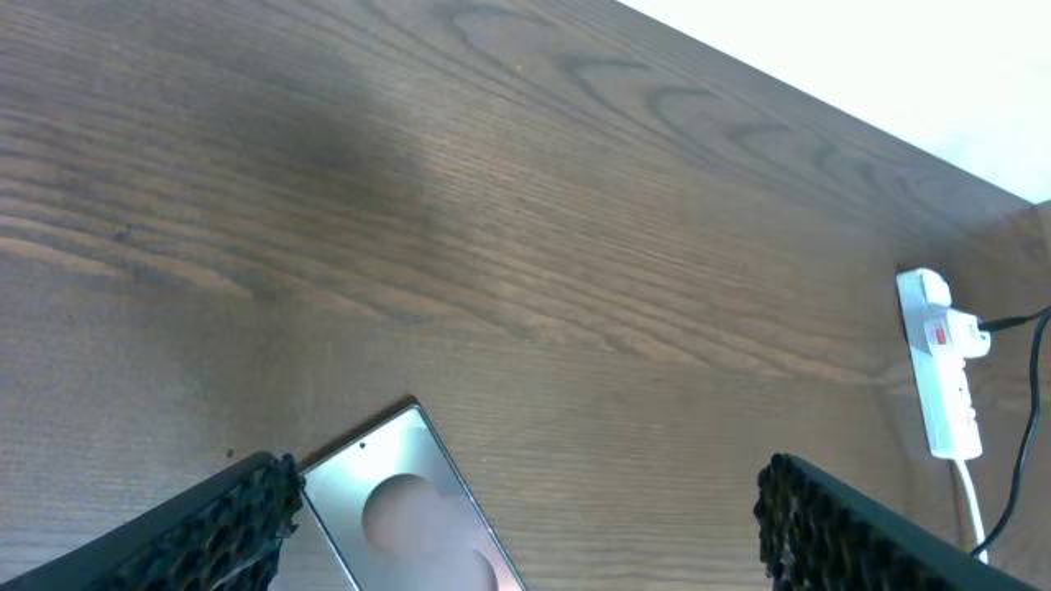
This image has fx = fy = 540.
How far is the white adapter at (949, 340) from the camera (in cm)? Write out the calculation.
Physical span ≈ 19.8 cm
Opposite edges: (935, 273), (973, 457)
Span in pixels = sqrt((973 - 935)^2 + (457 - 273)^2) = 188 px
Depth = focal length * physical span / span in pixels = 540 * 19.8 / 188 = 56.9 cm
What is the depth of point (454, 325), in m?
0.352
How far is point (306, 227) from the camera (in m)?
0.325
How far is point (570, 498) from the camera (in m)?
0.358
